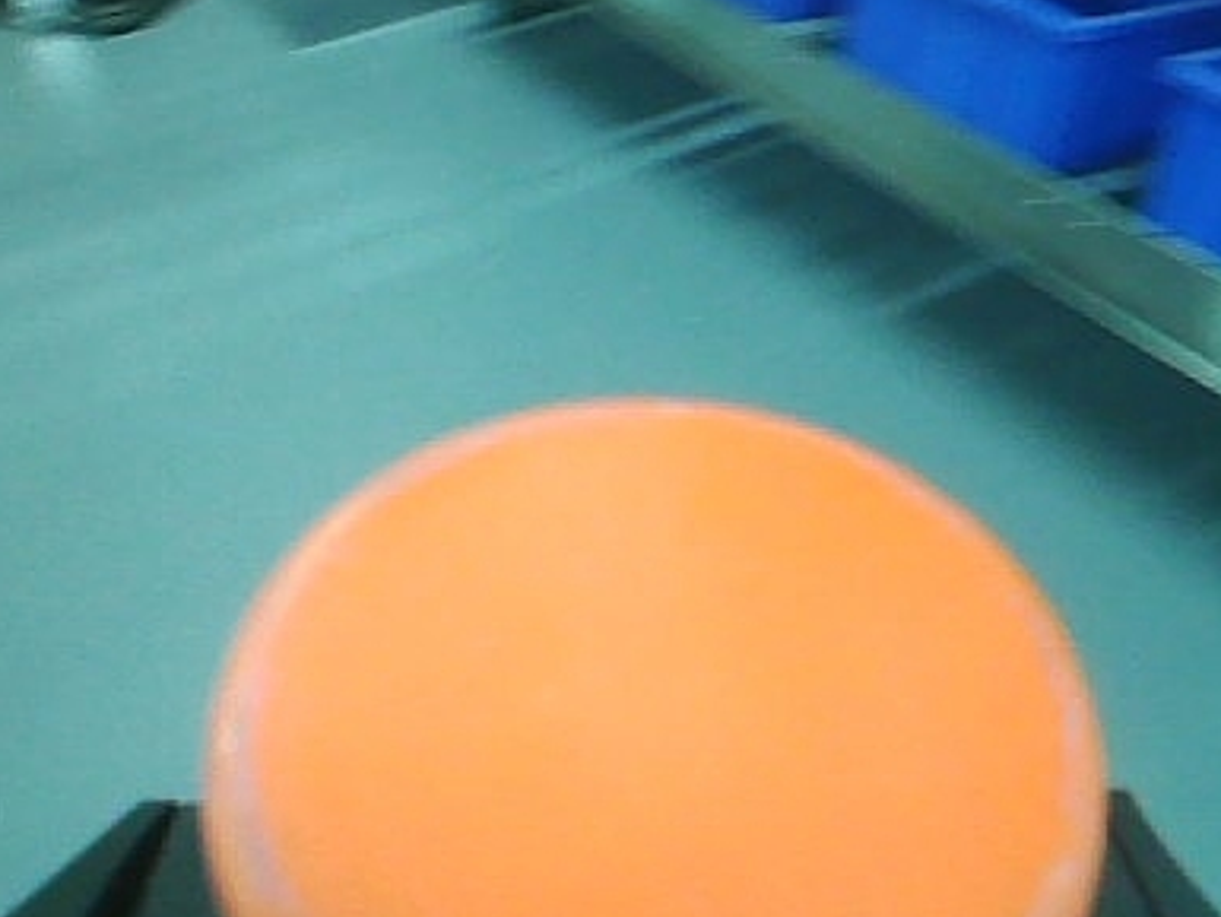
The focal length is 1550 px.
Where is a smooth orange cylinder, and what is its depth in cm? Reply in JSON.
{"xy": [654, 775], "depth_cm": 9.2}
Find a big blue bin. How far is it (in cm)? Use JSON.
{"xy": [1029, 20], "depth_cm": 150.4}
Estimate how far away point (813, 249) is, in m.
2.073
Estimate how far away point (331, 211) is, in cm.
221.5
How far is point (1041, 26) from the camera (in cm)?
149.9
